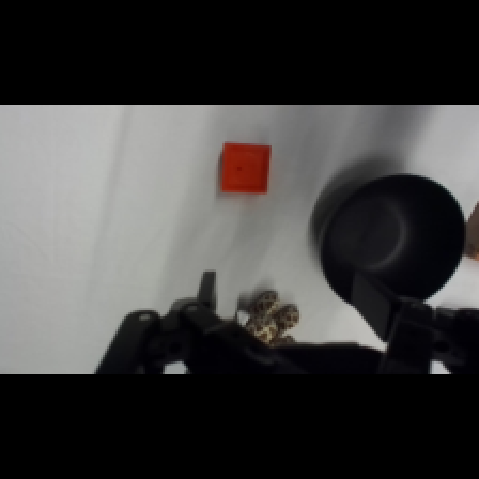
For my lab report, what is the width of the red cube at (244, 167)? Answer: ~0.056 m
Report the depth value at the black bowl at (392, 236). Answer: ~0.371 m
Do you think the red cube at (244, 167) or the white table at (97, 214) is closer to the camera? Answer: the red cube
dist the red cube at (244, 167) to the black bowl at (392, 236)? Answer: ~0.237 m
